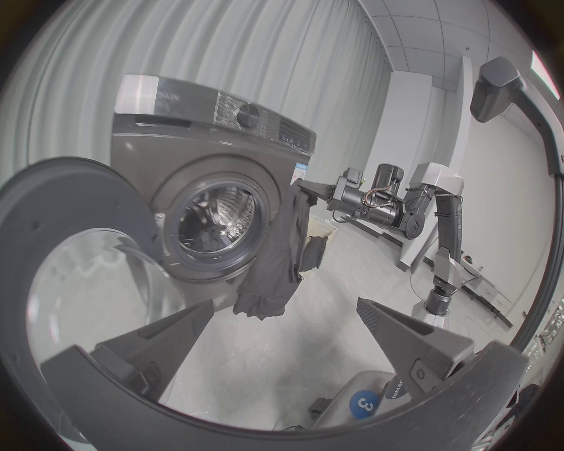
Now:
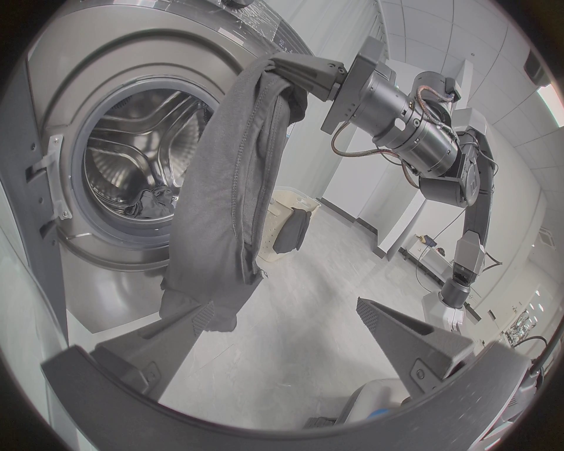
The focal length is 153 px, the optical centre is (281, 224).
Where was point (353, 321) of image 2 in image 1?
[367, 329]
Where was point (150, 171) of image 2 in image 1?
[203, 215]
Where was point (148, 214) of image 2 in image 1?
[208, 248]
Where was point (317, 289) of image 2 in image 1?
[335, 301]
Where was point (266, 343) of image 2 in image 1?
[289, 340]
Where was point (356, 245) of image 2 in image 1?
[378, 260]
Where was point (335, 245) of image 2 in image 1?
[357, 262]
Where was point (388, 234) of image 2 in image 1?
[410, 248]
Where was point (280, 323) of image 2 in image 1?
[301, 326]
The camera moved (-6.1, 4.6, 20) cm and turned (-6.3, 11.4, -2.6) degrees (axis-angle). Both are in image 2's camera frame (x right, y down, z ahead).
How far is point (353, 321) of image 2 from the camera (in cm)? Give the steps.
In image 1: (367, 329)
Lens distortion: too large to triangulate
Estimated depth ≈ 69.3 cm
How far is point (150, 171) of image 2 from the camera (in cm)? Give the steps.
In image 1: (203, 215)
Lens distortion: too large to triangulate
Estimated depth ≈ 40.1 cm
